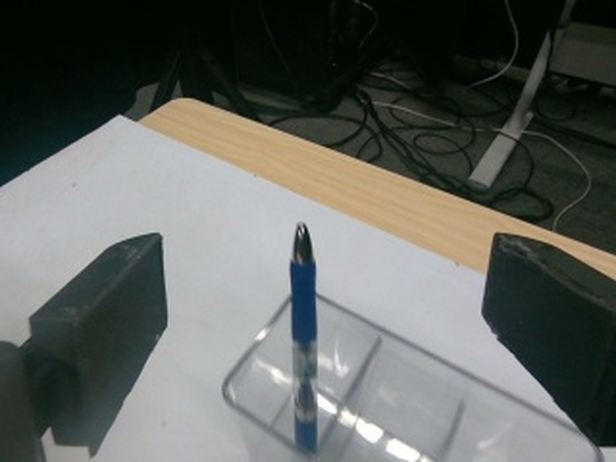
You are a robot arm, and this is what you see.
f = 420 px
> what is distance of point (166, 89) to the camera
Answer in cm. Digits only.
127.1
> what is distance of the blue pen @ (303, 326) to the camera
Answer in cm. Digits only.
18.5
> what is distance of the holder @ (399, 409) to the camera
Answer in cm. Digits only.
25.5
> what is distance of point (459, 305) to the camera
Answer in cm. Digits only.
30.6
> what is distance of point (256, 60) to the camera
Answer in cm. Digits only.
148.7
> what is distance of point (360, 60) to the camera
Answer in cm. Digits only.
166.6
